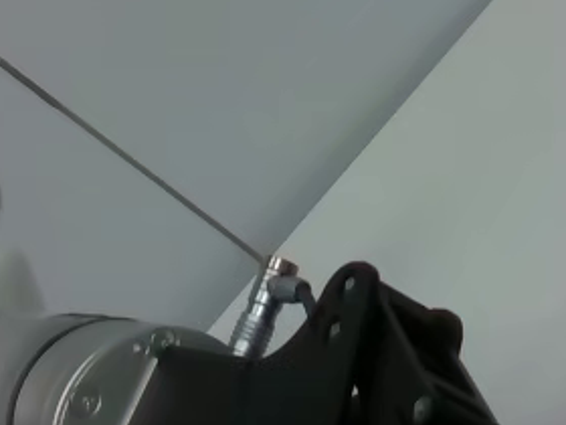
How far away from the viewer does point (x=409, y=134) sit?

Approx. 74.1 cm

How far away from the viewer does point (x=298, y=57) sit?

Approx. 75.5 cm

How far away from the viewer does point (x=524, y=112) sit?

Approx. 66.0 cm

How far away from the viewer does point (x=191, y=209) sit?

Approx. 77.3 cm

How far away from the viewer does point (x=532, y=336) sit?

Approx. 55.1 cm

How far away from the viewer does point (x=465, y=179) sit?

Approx. 66.5 cm

